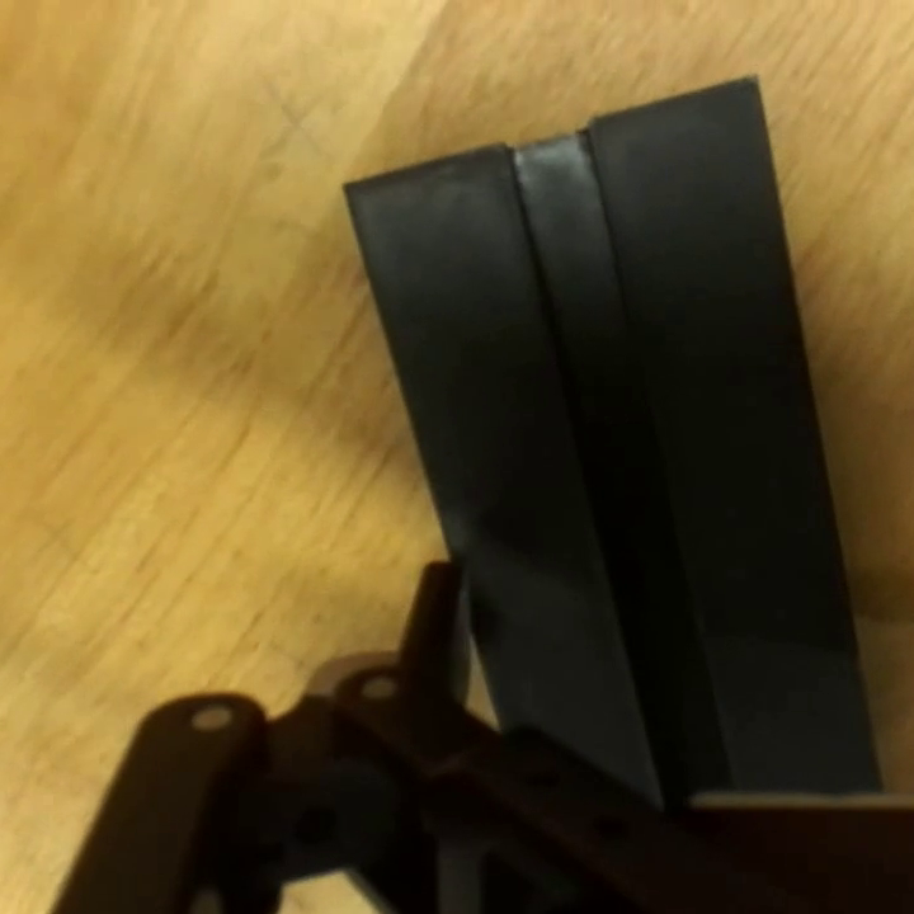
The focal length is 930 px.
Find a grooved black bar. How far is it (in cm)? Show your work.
Position in the image: (438, 224)
Edge pixels: (437, 505), (580, 471)
Span in the image = √((580 - 437)² + (505 - 471)²) = 147 px
Real span ≈ 2.4 cm
Depth = focal length · real span / span in the image = 930 · 2.4 / 147 = 15.2 cm
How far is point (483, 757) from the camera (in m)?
0.09
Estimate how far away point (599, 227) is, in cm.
14.5
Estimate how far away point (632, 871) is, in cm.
7.6
